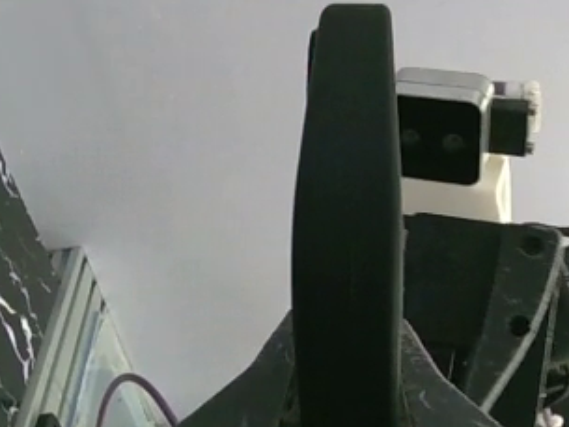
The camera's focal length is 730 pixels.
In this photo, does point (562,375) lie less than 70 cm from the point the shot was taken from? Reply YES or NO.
YES
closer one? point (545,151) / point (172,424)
Point (545,151)
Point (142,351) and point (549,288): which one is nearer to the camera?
Point (549,288)
